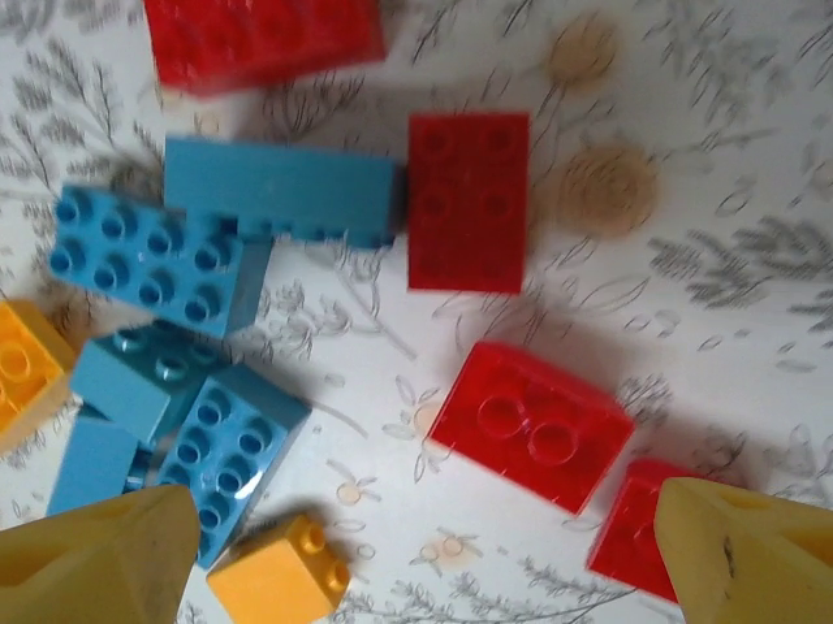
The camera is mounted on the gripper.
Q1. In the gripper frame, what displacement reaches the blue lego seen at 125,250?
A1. left: 92 mm, then up: 23 mm, then forward: 80 mm

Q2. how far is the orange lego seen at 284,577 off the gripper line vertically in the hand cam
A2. down: 83 mm

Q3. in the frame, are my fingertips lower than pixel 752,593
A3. no

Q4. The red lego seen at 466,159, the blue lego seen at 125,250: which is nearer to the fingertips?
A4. the red lego

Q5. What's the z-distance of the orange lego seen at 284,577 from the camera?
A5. about 172 mm

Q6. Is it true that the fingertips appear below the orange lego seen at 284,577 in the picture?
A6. no

